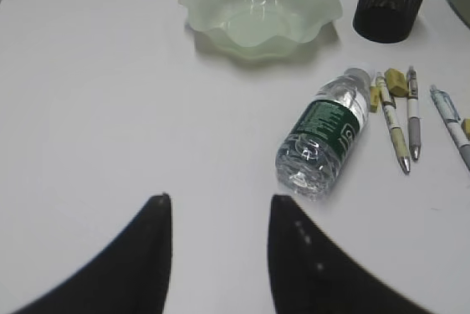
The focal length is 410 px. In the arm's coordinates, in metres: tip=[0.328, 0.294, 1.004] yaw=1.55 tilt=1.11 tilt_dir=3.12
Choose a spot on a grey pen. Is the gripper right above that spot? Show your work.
Grey pen: at (415, 141)
Where the gripper would land: below the picture
Error right in the picture ≈ 0.210 m
Error up in the picture ≈ 0.218 m
Picture right, in the arm's axes = (cos(yaw), sin(yaw)) = (cos(1.55), sin(1.55)) = (0.021, 1.000)
Picture up, in the arm's axes = (-sin(yaw), cos(yaw)) = (-1.000, 0.021)
Move = error right × picture right + error up × picture up = 0.210 × (0.021, 1.000) + 0.218 × (-1.000, 0.021) = (-0.214, 0.215) m
Goal = tip + move = (0.328, 0.294) + (-0.214, 0.215) = (0.114, 0.509) m
Distance to move = √((-0.214)² + 0.215²) = 0.303 m
Lined up (within 0.02 m)? 0.303 ≥ 0.02, so no
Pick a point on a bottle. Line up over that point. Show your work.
Bottle: at (311, 156)
Where the gripper would land: below the picture
Error right in the picture ≈ 0.088 m
Error up in the picture ≈ 0.169 m
Picture right, in the arm's axes = (cos(yaw), sin(yaw)) = (cos(1.55), sin(1.55)) = (0.021, 1.000)
Picture up, in the arm's axes = (-sin(yaw), cos(yaw)) = (-1.000, 0.021)
Move = error right × picture right + error up × picture up = 0.088 × (0.021, 1.000) + 0.169 × (-1.000, 0.021) = (-0.167, 0.092) m
Goal = tip + move = (0.328, 0.294) + (-0.167, 0.092) = (0.161, 0.386) m
Distance to move = √((-0.167)² + 0.092²) = 0.191 m
Lined up already (within 0.02 m)? 0.191 ≥ 0.02, so no
